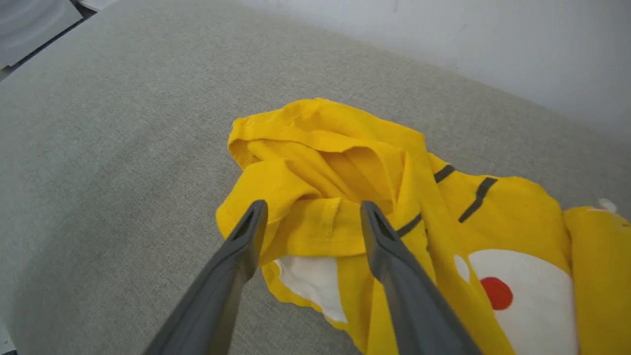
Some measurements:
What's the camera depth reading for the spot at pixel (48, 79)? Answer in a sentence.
Measured from the camera, the spot at pixel (48, 79) is 32.6 centimetres away.
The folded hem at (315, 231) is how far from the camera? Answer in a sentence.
From the viewpoint of this photo, the folded hem at (315, 231) is 13.3 centimetres away.
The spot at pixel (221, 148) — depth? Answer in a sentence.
The spot at pixel (221, 148) sits 22.8 centimetres from the camera.
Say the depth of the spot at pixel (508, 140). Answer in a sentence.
The estimated depth of the spot at pixel (508, 140) from the camera is 22.2 centimetres.
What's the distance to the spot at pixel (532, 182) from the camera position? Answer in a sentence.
The z-distance from the camera to the spot at pixel (532, 182) is 18.1 centimetres.
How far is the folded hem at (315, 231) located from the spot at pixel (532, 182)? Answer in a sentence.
Going straight from the folded hem at (315, 231) to the spot at pixel (532, 182) covers 17.6 centimetres.
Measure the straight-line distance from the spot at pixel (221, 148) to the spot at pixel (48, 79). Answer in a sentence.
The vector from the spot at pixel (221, 148) to the spot at pixel (48, 79) has a length of 32.6 centimetres.
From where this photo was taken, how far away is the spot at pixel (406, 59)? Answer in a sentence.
The spot at pixel (406, 59) is at a depth of 29.4 centimetres.
